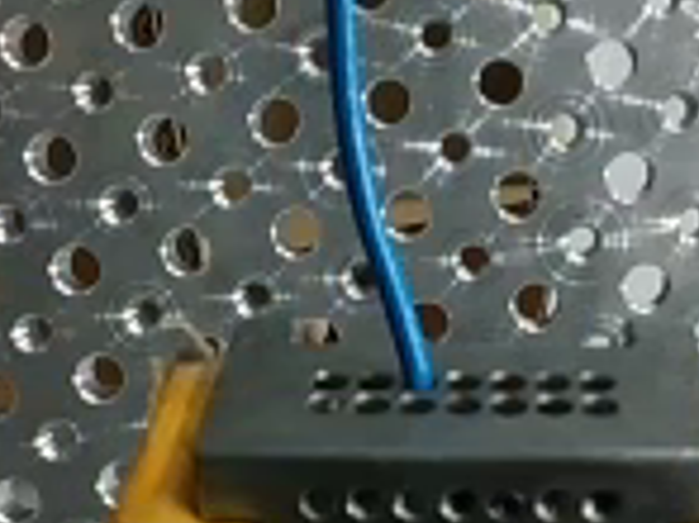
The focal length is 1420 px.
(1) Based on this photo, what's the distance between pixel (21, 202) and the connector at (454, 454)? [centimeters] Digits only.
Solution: 16.5
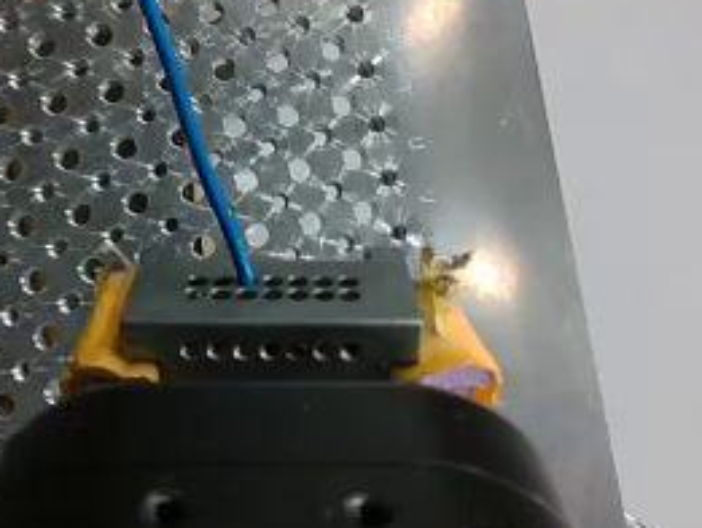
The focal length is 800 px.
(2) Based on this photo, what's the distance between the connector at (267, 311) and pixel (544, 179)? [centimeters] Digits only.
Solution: 21.4
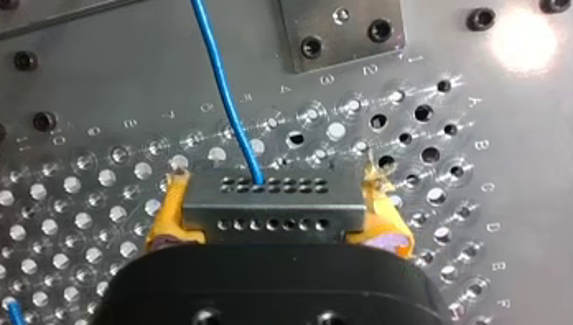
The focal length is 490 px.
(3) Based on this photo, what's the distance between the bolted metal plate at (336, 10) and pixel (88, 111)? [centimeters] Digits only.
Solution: 13.2
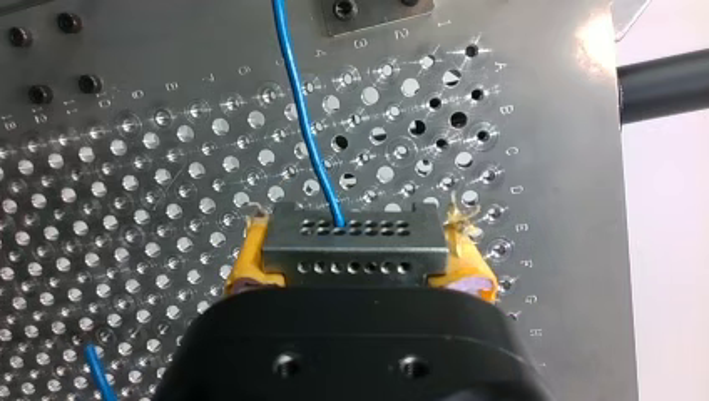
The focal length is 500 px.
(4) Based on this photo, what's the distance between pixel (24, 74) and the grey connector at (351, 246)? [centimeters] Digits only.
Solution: 24.8
